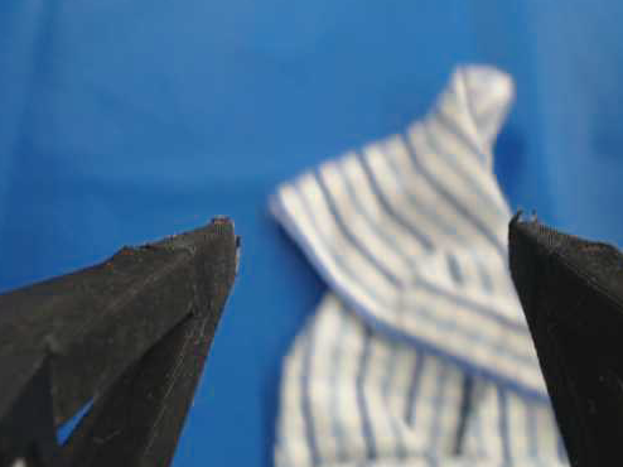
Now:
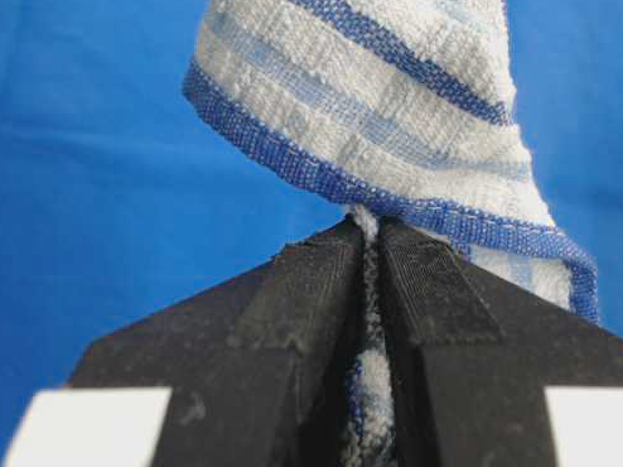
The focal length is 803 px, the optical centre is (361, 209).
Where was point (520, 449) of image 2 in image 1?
on the gripper
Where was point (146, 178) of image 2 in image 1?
[190, 210]
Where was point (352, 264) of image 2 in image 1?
on the gripper
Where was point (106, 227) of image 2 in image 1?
hidden
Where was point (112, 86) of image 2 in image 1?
[148, 131]
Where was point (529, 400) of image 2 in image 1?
on the gripper
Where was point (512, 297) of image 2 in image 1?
on the gripper
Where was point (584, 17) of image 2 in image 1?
out of view
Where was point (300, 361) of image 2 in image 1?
on the gripper
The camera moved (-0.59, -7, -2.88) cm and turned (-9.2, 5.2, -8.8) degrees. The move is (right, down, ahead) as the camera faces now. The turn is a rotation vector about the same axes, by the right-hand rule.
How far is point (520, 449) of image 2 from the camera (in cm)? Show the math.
Same point in image 1: it moves with the camera, so can't triangulate
Depth by eye ≈ 7.6 cm
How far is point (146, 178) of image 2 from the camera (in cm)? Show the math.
Same point in image 1: (190, 210)
Lens distortion: small
With the camera's turn undone = (190, 210) rotated by (9.2, -5.2, 8.8) degrees = (121, 46)
Parallax in y = 46 - 178 = -132 px
Pixels from centre = 46 - 209 = -163 px
Depth = (focal length · move down - pixels from centre · move ahead) / parallax = (803 · (-7) - (-163) · (-2.88)) / (-132) = (-5621 - 469.44) / (-132) = -6090.44 / (-132) = 46.1 cm
